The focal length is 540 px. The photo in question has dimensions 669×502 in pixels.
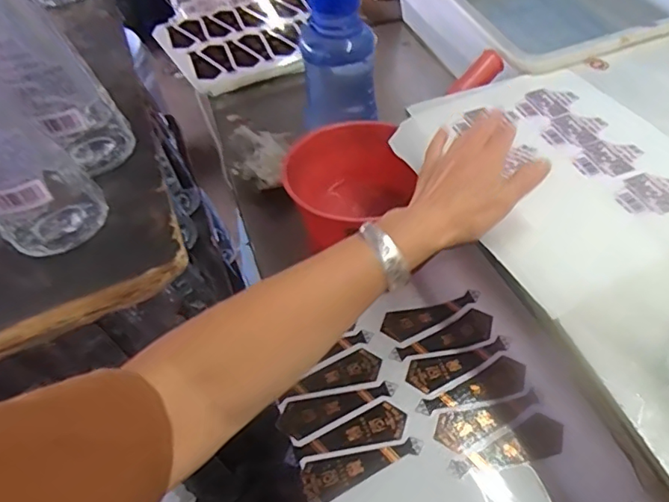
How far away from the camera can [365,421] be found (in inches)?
18.60

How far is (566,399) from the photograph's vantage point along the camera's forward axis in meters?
0.448

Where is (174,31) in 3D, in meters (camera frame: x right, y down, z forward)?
(-0.278, -0.394, 1.067)

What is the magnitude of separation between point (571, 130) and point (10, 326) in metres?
0.523

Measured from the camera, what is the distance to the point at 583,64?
0.638 meters

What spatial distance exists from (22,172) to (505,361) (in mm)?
406

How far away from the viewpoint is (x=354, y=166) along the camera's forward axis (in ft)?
2.277

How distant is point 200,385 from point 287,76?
682 mm

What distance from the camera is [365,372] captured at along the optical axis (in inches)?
20.10

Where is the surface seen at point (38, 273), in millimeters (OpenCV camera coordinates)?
(-200, 18, 407)

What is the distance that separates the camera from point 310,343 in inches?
14.70

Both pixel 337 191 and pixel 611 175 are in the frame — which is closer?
pixel 611 175

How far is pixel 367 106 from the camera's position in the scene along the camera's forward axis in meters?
0.699

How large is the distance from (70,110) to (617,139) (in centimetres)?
49.3

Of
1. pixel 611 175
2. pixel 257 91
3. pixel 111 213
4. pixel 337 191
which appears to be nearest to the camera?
pixel 111 213

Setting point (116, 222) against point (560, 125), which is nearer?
point (116, 222)

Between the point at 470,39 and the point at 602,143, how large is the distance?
0.448m

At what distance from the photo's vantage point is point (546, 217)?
18.37 inches

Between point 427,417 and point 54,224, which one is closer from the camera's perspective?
point 54,224

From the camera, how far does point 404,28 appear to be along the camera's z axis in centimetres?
107.5

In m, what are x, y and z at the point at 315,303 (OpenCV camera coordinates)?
(-0.011, 0.037, 0.374)

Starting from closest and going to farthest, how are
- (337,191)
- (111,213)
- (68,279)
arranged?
(68,279)
(111,213)
(337,191)

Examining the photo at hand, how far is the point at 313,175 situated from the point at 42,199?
332 millimetres
